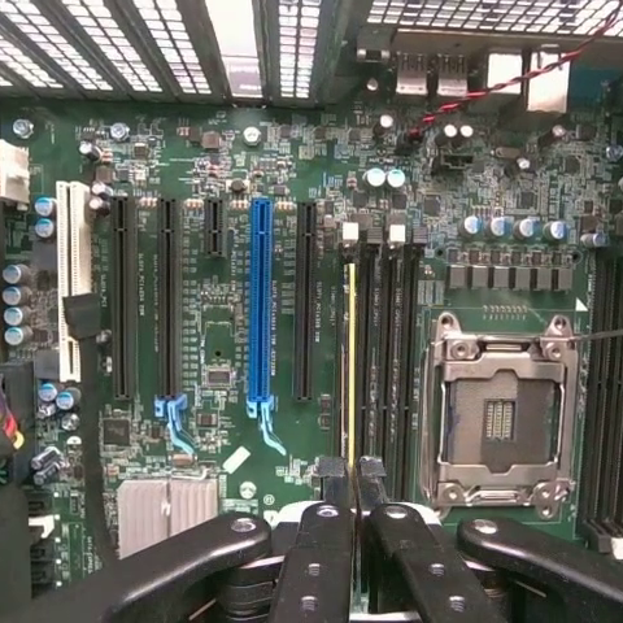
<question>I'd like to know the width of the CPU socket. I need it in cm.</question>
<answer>7.7 centimeters</answer>
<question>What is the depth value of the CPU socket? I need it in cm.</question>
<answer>24.6 centimeters</answer>
